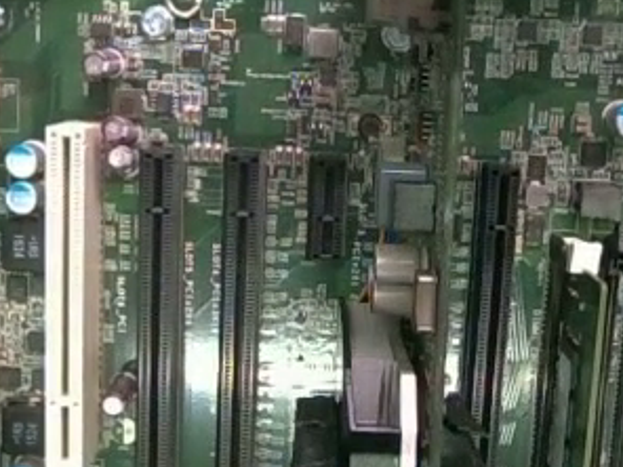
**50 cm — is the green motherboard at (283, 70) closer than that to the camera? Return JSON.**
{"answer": true}

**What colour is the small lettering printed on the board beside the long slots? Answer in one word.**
White

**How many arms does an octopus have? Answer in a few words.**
Eight arms

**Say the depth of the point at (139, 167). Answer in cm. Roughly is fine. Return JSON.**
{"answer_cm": 20}

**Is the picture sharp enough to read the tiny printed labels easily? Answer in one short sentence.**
No, the image is soft and a bit blurry, so the tiny labels are hard to read.

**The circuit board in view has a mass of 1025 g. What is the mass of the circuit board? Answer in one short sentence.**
The circuit board has a mass of 1025 g.

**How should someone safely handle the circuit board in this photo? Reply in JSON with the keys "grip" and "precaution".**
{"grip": "hold it by the edges", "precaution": "ground yourself to avoid static discharge"}

